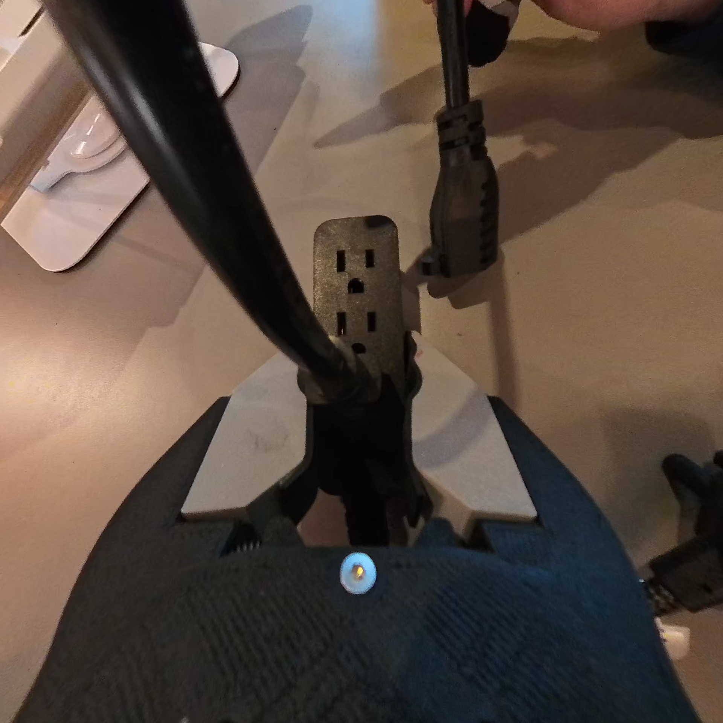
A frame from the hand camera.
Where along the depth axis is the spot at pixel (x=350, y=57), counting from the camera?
That's 8.6 inches.
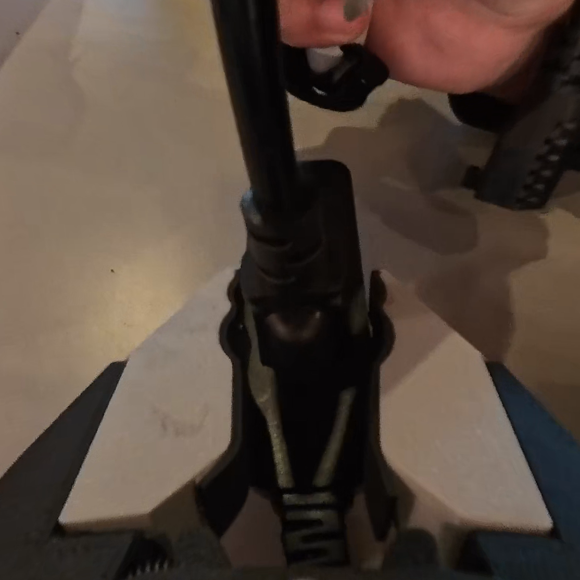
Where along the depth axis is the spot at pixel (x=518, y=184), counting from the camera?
That's 5.8 inches.
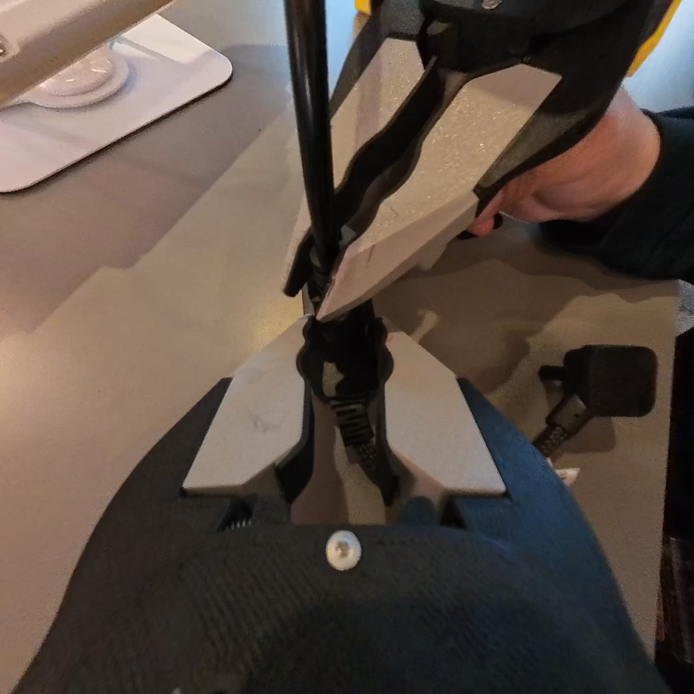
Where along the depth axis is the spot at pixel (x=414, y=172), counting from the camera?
That's 3.7 inches.
